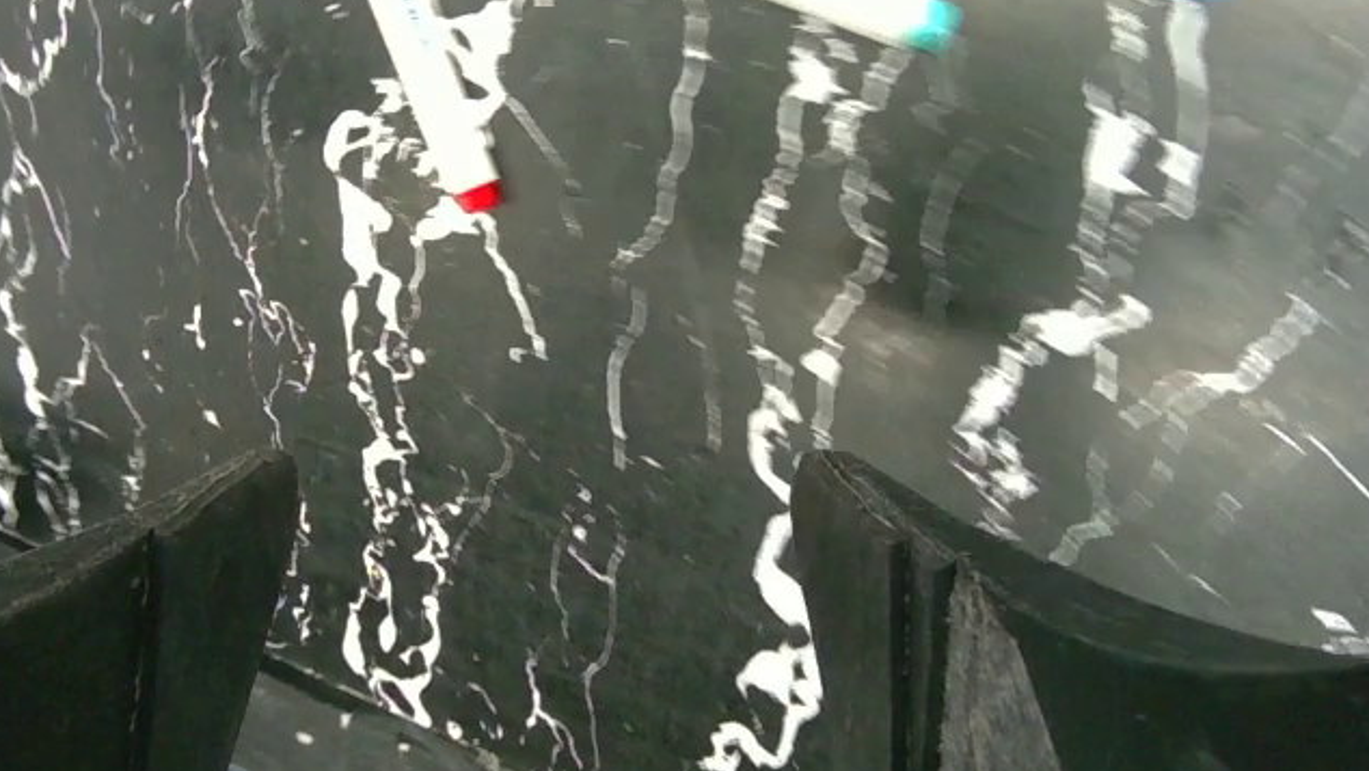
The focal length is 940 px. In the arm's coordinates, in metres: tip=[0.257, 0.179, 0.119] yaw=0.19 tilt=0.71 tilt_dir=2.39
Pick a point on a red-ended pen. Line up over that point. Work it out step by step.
Red-ended pen: at (409, 37)
Spot straight below the gripper: (739, 312)
Error right in the picture ≈ -0.093 m
Error up in the picture ≈ 0.067 m
Picture right, in the arm's axes = (cos(yaw), sin(yaw)) = (cos(0.19), sin(0.19)) = (0.982, 0.189)
Picture up, in the arm's axes = (-sin(yaw), cos(yaw)) = (-0.189, 0.982)
Move = error right × picture right + error up × picture up = -0.093 × (0.982, 0.189) + 0.067 × (-0.189, 0.982) = (-0.104, 0.048) m
New position = tip + move = (0.257, 0.179) + (-0.104, 0.048) = (0.153, 0.227) m
Length of the move = √((-0.104)² + 0.048²) = 0.115 m
Lined up before moving (within 0.02 m)? 0.115 ≥ 0.02, so no
